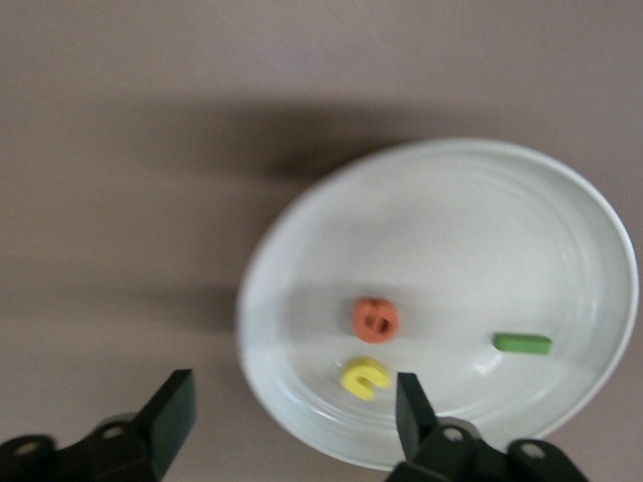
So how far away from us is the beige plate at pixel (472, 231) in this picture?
I'd estimate 197 mm.

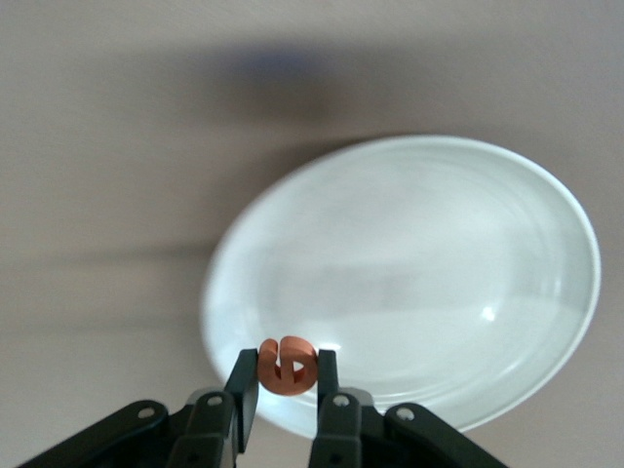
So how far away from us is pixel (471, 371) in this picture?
I'd estimate 236 mm.

